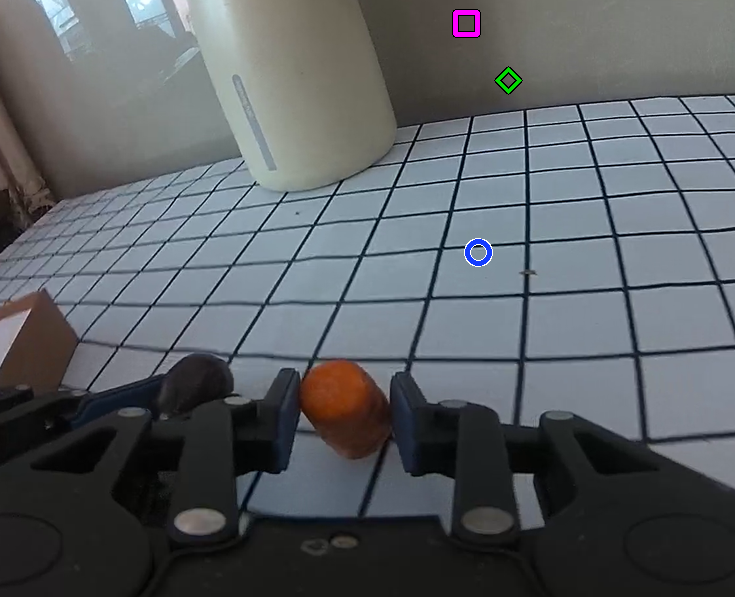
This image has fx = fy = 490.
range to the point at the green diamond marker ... 0.401 m
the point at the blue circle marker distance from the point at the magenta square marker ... 0.251 m
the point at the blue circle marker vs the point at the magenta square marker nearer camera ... the point at the blue circle marker
